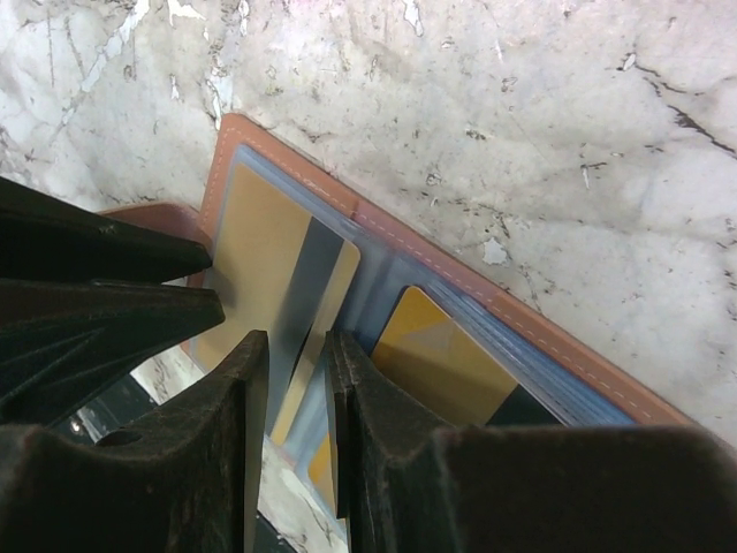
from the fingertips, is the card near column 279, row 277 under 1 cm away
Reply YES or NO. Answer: NO.
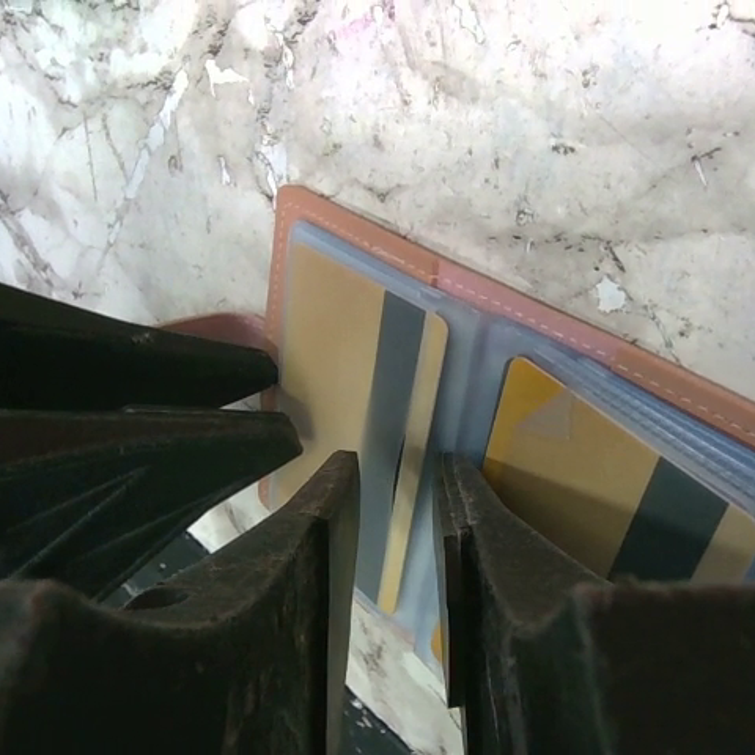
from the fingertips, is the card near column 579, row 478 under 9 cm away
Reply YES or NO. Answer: YES.
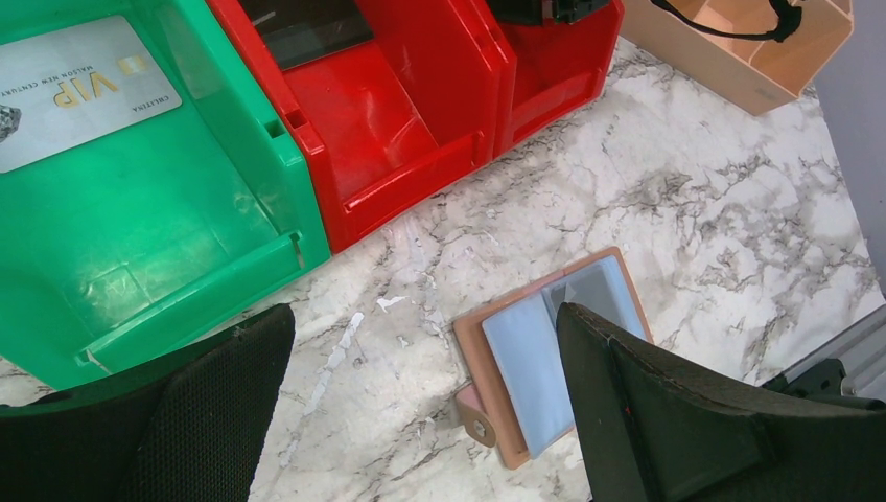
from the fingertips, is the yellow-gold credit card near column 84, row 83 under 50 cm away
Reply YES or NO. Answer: YES.
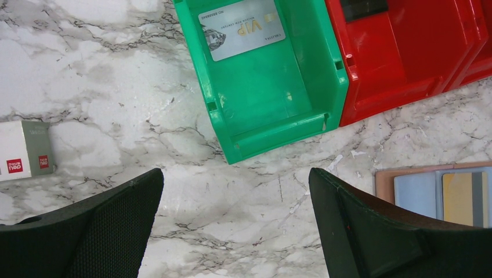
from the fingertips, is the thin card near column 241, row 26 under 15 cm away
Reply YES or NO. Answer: NO.
